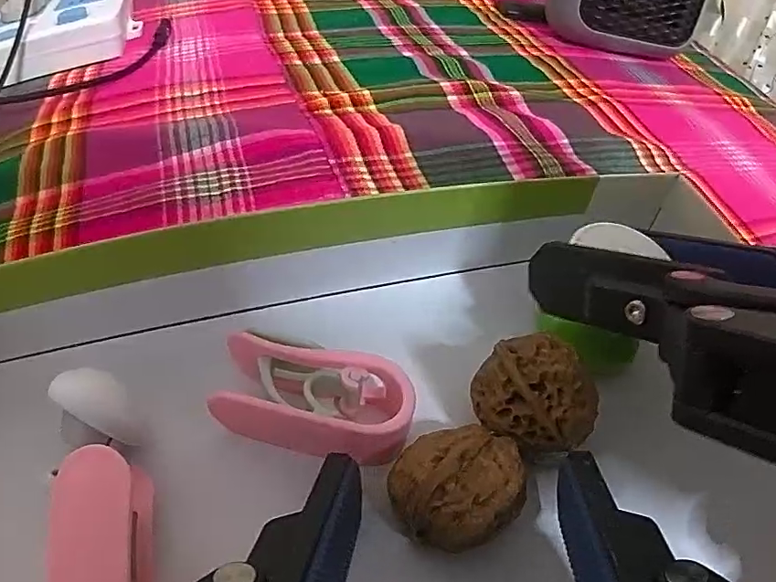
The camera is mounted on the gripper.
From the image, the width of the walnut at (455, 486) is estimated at 29 mm.
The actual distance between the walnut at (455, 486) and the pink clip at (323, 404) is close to 36 mm.
